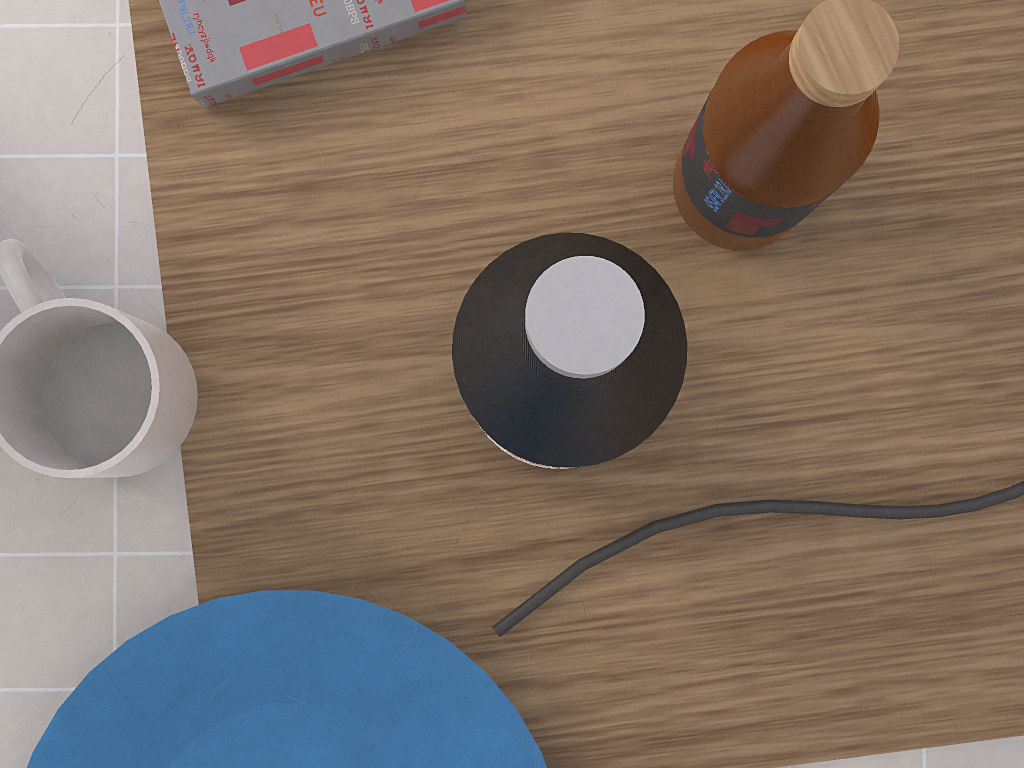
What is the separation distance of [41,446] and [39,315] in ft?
0.208

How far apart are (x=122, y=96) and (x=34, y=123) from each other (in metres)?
0.041

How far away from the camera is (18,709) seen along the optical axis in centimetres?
70.2

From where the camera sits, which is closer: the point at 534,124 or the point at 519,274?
the point at 519,274

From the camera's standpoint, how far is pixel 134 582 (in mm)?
705

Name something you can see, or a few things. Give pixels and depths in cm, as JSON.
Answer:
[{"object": "mug", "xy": [86, 381], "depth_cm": 70.5}]

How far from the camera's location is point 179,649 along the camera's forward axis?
684 mm

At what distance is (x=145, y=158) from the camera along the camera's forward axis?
715mm

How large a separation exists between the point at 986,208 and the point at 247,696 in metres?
0.385

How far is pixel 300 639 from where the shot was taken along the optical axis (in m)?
0.687

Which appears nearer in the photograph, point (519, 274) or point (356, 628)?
point (519, 274)

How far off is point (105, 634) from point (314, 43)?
0.270 metres

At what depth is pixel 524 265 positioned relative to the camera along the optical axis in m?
0.502

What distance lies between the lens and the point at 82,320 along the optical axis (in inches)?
26.90

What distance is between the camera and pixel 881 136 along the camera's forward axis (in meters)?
0.714

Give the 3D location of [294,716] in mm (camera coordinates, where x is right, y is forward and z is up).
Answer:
(-93, 697, -143)

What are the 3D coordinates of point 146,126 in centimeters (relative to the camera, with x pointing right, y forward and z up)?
(-16.1, 71.5, 11.3)
